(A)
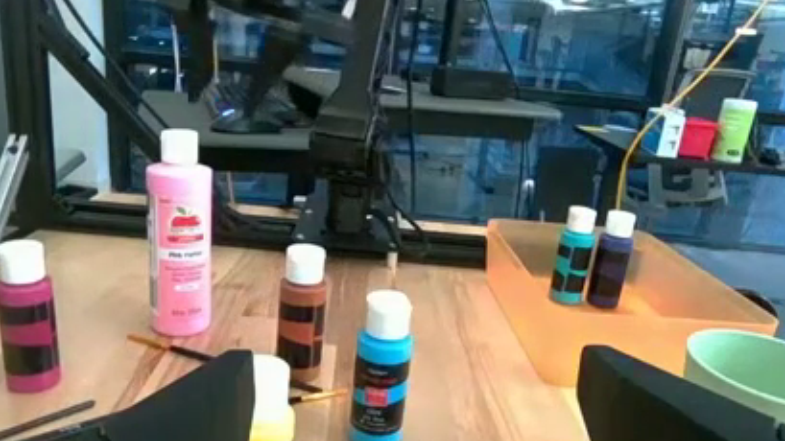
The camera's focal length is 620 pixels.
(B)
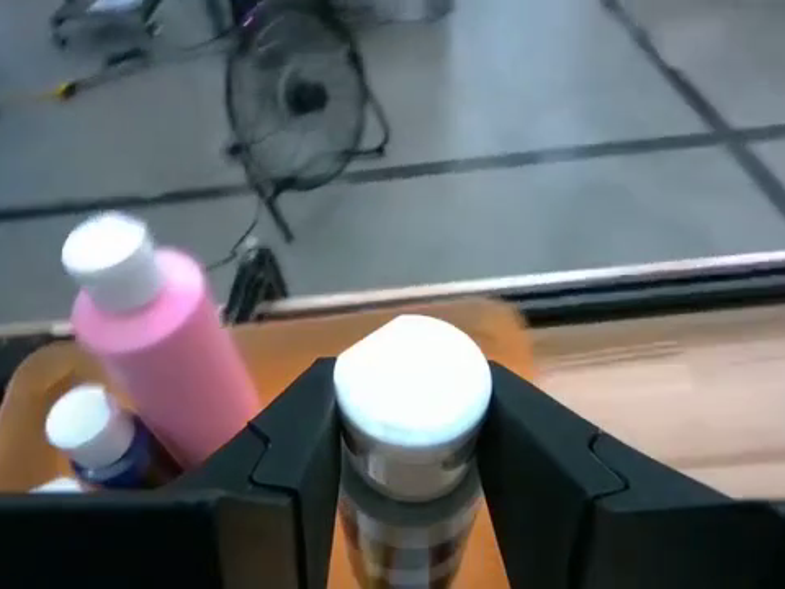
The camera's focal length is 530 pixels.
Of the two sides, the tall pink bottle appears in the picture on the left.
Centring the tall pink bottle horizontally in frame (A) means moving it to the right.
